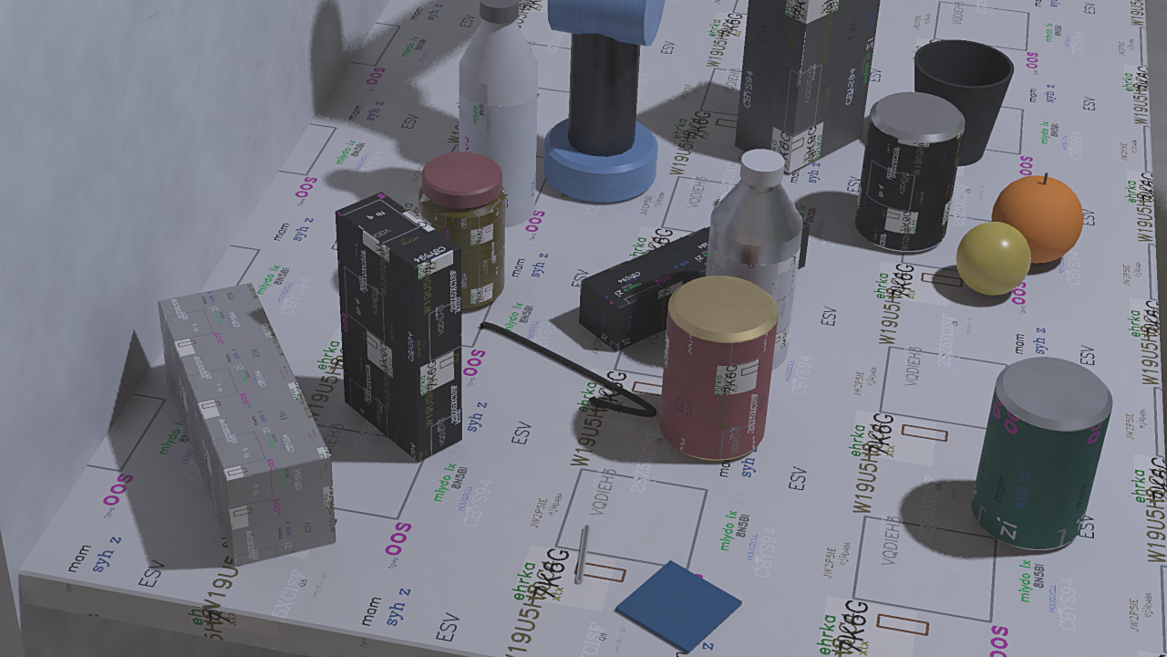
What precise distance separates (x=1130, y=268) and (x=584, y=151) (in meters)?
0.45

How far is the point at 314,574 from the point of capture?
1.23 m

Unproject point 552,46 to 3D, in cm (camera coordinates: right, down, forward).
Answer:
(-2.9, -26.4, 180.5)

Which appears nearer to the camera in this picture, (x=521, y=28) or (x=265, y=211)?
(x=265, y=211)

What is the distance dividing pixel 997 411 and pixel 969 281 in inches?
10.64

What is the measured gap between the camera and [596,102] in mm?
1553

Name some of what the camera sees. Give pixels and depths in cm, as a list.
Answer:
- tile (678, 606): 121.4 cm
- jar (469, 219): 140.9 cm

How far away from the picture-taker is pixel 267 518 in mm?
1220

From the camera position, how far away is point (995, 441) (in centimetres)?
124.2

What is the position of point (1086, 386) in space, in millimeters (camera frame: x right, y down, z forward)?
(321, 37, 1235)

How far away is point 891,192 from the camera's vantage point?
4.965 ft

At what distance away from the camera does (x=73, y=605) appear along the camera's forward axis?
123.0cm

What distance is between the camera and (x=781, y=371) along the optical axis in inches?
55.77

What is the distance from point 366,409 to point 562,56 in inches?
21.85

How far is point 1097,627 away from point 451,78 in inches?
31.75

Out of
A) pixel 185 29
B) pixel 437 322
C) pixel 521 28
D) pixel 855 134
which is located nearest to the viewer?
pixel 437 322

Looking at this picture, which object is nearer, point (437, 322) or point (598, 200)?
point (437, 322)

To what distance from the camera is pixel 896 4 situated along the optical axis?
1898 millimetres
